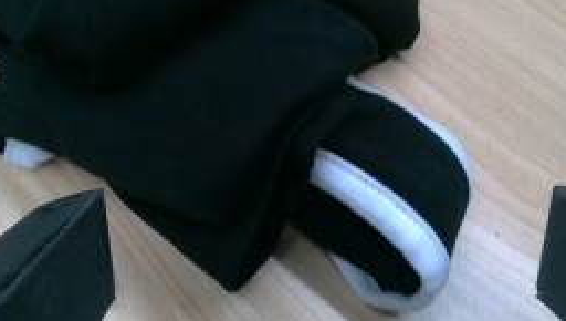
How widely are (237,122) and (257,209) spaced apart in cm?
2.2

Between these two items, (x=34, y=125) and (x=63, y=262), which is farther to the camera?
(x=34, y=125)

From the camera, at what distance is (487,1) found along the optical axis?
0.22 m

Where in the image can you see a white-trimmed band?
(388,229)

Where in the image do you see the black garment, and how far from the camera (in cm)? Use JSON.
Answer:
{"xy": [189, 49], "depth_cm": 13.4}

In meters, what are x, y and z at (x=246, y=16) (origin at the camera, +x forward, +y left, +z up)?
(0.134, 0.010, 0.040)

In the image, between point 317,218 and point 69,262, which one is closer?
point 69,262

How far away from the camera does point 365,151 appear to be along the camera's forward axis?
0.13 meters

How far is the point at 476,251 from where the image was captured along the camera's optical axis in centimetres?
16.3

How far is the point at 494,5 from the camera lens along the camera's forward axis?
0.22 meters

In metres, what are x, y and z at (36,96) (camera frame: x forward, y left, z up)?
(0.135, 0.070, 0.018)

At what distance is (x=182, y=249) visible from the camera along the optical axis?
132 mm

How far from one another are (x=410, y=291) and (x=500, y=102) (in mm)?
99

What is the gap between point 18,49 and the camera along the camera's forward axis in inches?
5.92

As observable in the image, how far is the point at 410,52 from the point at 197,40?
0.10 metres

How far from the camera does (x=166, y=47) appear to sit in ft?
0.44

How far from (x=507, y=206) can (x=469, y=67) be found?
6.4cm

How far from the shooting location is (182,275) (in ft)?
0.49
